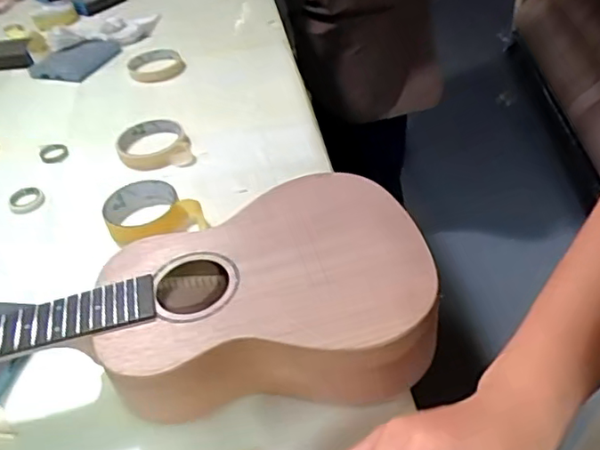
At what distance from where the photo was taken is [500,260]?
160.5 centimetres

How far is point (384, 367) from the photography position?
1.412 ft

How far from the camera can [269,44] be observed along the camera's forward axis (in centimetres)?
94.2

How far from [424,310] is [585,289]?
0.408ft

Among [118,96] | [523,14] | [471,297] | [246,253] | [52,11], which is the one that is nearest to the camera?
[246,253]

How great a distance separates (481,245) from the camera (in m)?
1.62

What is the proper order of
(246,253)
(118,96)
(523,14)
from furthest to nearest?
(523,14) > (118,96) > (246,253)

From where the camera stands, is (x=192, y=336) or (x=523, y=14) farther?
(x=523, y=14)

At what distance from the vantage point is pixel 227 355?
43.5 cm

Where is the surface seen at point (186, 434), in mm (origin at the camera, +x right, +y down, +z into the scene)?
(-86, 160, 454)

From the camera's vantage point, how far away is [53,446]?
1.497 feet

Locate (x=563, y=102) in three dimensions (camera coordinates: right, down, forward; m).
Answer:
(0.717, -0.333, 1.618)

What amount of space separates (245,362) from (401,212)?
18.5 cm

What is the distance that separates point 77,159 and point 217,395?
0.44 m

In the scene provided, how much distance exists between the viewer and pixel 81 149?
762mm

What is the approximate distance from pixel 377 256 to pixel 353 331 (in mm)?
80

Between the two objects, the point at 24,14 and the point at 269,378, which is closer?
the point at 269,378

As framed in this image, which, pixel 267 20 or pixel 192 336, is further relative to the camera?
pixel 267 20

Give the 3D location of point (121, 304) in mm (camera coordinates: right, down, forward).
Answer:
(-141, 63, 470)

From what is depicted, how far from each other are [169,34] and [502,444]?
891 millimetres

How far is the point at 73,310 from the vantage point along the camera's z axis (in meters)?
0.47

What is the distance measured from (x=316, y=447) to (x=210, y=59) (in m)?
0.67

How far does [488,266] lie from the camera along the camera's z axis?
1.61 meters
